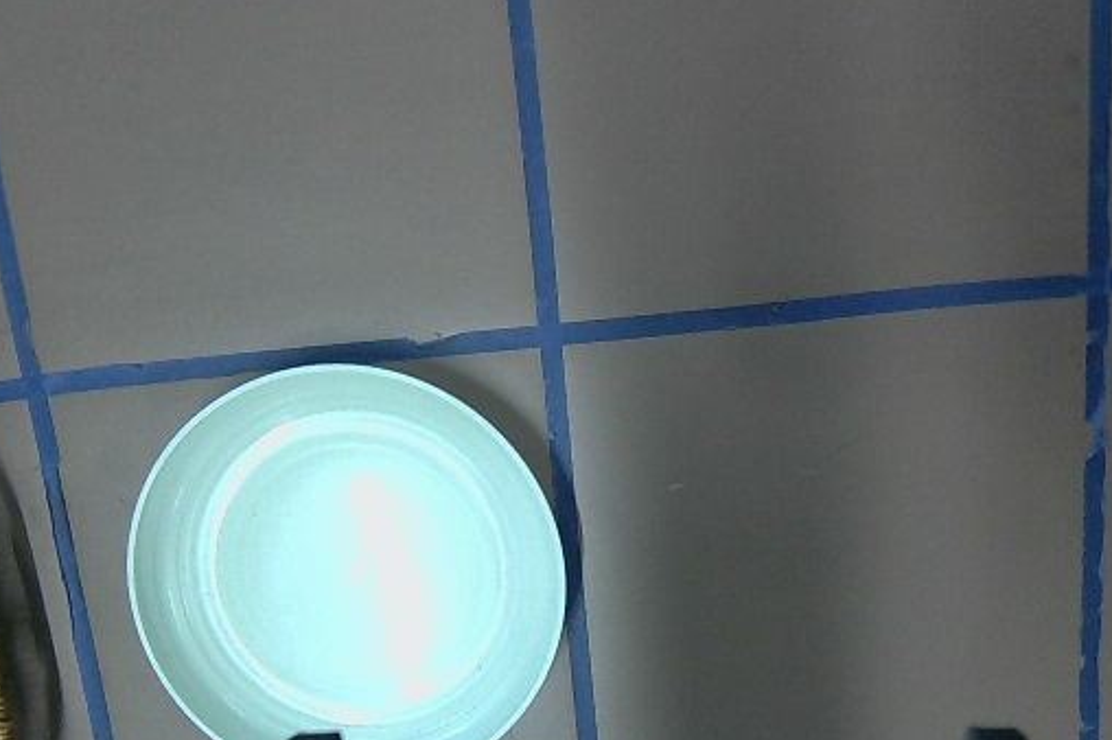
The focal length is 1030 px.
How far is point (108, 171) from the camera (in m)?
0.441
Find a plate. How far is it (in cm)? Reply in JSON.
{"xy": [349, 570], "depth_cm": 47.2}
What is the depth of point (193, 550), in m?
0.465
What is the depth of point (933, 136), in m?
0.428
